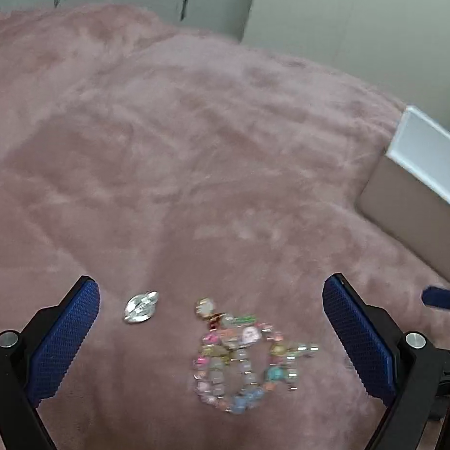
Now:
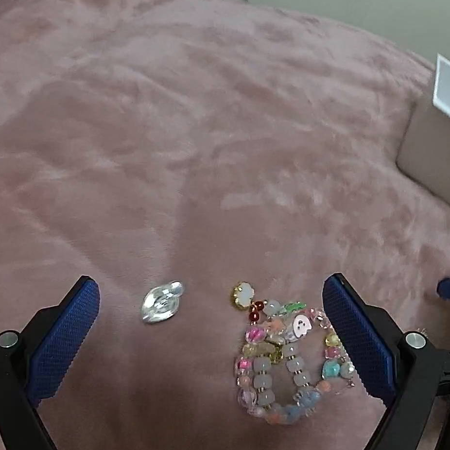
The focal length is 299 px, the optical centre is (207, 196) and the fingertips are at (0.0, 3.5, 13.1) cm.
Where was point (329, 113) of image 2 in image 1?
[298, 159]
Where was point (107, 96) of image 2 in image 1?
[106, 133]
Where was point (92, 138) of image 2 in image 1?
[92, 170]
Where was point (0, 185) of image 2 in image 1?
[13, 202]
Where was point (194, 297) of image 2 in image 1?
[165, 306]
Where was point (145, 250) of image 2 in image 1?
[130, 265]
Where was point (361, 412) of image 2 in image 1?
[300, 412]
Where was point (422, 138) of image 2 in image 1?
[381, 184]
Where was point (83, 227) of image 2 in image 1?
[81, 244]
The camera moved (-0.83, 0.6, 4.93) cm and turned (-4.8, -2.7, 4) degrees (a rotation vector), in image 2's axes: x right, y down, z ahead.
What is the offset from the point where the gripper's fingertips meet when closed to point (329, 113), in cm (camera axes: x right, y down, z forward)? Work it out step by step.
Same point in image 1: (298, 159)
Lens distortion: too large to triangulate
Depth ≈ 30.0 cm
Right of the camera ≈ 13.3 cm
Down from the camera ≈ -9.0 cm
From the fingertips = (right, down, depth) − fingertips = (13.3, -9.0, 30.0) − (0.0, 3.5, 13.1) = (13.3, -12.5, 16.9) cm
If I closed now, would that point be between the fingertips? no
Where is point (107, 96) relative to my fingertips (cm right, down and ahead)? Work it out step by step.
Same point in image 1: (106, 133)
Lens distortion: too large to triangulate
Depth ≈ 24.6 cm
Right of the camera ≈ -9.0 cm
Down from the camera ≈ -8.9 cm
From the fingertips = (right, down, depth) − fingertips = (-9.0, -8.9, 24.6) − (0.0, 3.5, 13.1) = (-9.0, -12.4, 11.5) cm
If I closed now, would that point be between the fingertips? no
